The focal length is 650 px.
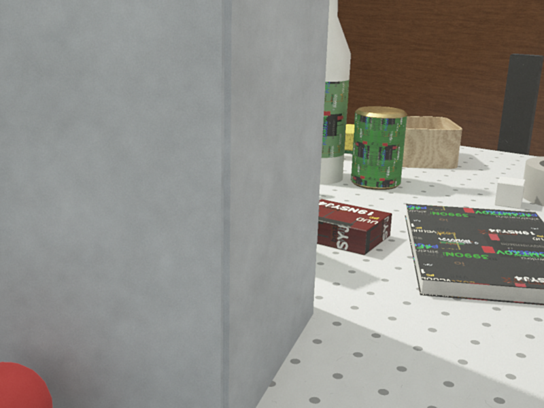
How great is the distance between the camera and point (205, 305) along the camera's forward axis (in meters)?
0.362

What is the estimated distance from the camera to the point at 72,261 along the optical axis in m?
0.384

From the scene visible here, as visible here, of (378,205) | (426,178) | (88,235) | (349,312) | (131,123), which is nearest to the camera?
(131,123)

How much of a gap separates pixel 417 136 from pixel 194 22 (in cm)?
77.7

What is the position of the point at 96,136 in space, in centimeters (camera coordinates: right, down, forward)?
(-9.6, -3.7, 35.3)

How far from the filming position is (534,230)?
0.736 metres

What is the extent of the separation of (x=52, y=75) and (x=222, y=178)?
110 millimetres

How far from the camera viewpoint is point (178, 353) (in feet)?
1.239

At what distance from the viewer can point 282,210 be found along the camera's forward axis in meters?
0.436

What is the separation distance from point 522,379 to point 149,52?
0.352 meters

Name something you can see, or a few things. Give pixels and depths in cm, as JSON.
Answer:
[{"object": "can", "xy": [378, 147], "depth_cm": 91.0}, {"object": "box", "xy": [351, 226], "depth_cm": 69.6}, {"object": "cube", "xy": [510, 192], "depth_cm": 86.4}, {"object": "bin", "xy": [431, 143], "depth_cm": 104.7}]

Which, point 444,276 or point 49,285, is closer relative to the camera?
point 49,285

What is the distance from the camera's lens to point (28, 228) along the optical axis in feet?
1.273

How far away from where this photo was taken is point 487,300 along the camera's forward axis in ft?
1.961

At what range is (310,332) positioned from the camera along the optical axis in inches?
20.99

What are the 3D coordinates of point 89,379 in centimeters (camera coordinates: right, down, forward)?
(-11.5, 11.0, 40.6)

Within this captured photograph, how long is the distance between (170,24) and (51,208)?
0.437 feet

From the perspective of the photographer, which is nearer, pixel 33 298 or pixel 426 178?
pixel 33 298
